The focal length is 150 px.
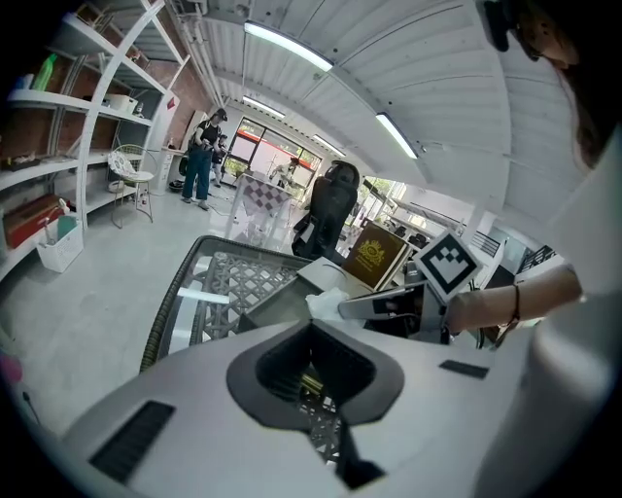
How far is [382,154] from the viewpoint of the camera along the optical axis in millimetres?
3329

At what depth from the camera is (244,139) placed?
3.967m

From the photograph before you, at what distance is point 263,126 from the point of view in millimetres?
3859

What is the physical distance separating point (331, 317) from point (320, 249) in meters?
0.934

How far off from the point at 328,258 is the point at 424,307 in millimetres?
1012

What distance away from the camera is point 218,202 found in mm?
2638

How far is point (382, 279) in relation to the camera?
0.417m

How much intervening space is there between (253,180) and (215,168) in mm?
3497

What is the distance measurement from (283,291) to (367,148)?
4589 millimetres

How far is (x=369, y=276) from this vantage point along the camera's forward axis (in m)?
0.439

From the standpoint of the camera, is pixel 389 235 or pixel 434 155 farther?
pixel 434 155

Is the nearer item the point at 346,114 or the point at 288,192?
the point at 288,192

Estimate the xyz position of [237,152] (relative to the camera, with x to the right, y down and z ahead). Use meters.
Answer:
(-2.421, -3.217, 4.115)

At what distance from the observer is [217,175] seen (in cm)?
369.2

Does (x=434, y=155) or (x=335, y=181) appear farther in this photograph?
(x=434, y=155)

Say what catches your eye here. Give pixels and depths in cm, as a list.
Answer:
- paper (325, 301): 21.3 cm

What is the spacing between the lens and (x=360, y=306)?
0.619 feet

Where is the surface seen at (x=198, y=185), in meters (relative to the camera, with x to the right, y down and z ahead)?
(-1.815, -1.026, 1.952)
